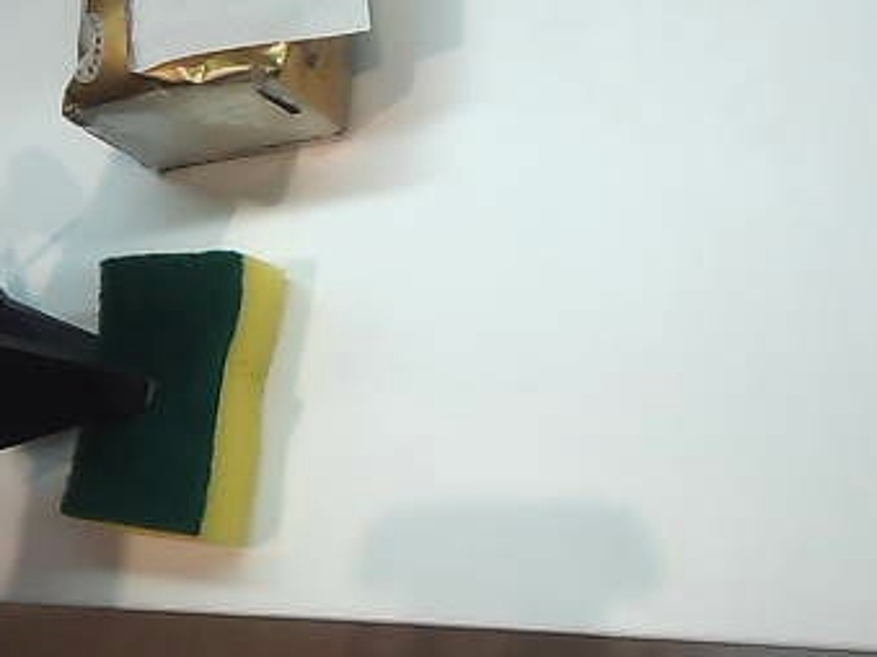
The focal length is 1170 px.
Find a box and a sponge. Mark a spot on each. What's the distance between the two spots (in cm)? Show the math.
Box: pixel (244, 99), depth ≈ 41.2 cm
Sponge: pixel (187, 319), depth ≈ 42.4 cm
Gap across the image ≈ 7.9 cm
Depth gap = 42.4 - 41.2 = 1.2 cm
Straight-line distance = √(gap across the image² + depth gap²) = √(7.9² + 1.2²) = 8.0 cm
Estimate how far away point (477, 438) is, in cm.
38.1
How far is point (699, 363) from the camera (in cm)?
34.2
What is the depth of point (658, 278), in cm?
35.3
